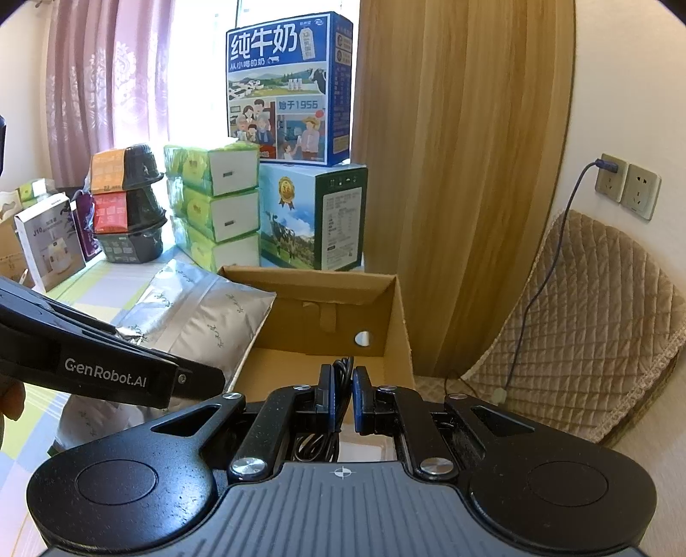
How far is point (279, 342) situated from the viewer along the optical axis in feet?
1.407

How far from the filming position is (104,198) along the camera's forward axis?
53.4 cm

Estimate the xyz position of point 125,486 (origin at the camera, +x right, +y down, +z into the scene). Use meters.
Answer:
(-0.040, 0.035, 0.042)

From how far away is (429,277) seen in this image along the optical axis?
77.6 cm

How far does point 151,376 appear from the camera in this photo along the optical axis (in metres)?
0.100

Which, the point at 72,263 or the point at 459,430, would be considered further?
the point at 72,263

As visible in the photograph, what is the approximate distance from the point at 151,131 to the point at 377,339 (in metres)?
1.580

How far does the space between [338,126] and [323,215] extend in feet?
0.532

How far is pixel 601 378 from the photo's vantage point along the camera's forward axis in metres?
0.395

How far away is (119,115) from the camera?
3.856 ft

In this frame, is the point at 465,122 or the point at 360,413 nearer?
the point at 360,413

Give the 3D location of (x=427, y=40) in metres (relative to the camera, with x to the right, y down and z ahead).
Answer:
(0.171, -0.507, 0.469)

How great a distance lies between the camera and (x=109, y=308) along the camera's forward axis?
0.492m

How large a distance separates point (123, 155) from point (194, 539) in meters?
0.707

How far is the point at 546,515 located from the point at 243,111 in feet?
2.133

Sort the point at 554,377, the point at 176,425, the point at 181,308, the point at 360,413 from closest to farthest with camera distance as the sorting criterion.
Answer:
1. the point at 176,425
2. the point at 360,413
3. the point at 181,308
4. the point at 554,377

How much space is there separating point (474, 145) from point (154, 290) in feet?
2.165

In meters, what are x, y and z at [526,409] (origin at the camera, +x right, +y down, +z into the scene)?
(0.407, 0.249, 0.592)

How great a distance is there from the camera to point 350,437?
0.286 m

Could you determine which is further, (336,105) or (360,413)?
(336,105)

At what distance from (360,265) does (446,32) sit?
0.534 metres

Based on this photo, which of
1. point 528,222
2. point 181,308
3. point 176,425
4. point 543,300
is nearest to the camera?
point 176,425

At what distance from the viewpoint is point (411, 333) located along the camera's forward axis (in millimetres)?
878
